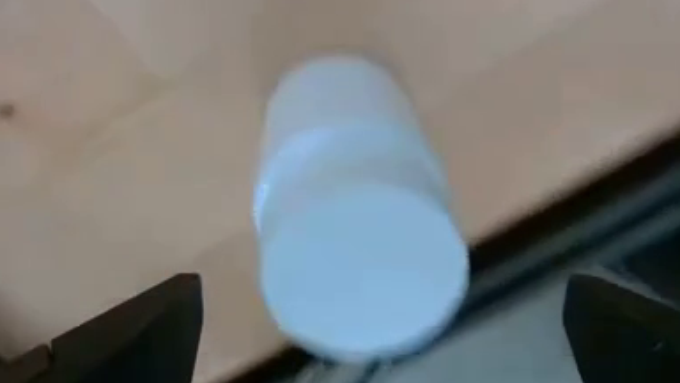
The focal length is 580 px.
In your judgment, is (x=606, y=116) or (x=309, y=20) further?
(x=606, y=116)

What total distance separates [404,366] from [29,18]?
5.89 inches

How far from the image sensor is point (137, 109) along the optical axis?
0.484 ft

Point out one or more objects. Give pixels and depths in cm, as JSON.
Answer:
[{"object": "white bottle", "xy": [360, 218], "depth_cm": 9.5}]

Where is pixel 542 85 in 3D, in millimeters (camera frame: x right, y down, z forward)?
(54, -28, 158)

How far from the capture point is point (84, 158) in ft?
0.497

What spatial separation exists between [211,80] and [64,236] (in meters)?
0.064

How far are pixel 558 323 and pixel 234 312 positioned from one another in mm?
105

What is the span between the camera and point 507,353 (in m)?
0.193

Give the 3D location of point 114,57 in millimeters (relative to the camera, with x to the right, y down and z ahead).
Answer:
(-57, -33, 141)

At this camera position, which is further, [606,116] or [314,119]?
[606,116]

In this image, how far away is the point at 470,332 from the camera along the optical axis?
0.186 m

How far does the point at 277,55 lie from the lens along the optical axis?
5.74 inches

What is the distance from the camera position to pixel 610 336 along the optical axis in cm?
9.0

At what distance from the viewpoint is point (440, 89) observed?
15.5cm

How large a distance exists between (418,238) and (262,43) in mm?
73

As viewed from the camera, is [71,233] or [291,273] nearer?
[291,273]

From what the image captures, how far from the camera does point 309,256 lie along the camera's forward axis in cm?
9.6
